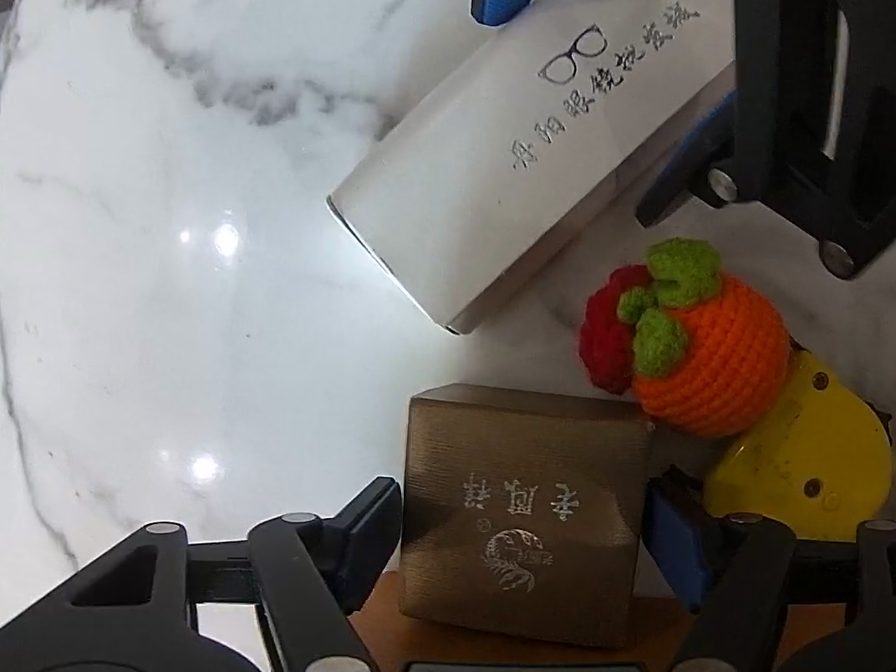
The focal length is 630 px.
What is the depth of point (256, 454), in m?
0.20
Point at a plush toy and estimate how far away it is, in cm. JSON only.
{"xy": [681, 333], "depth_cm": 13.9}
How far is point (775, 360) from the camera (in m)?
0.14
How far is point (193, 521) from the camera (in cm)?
20.2
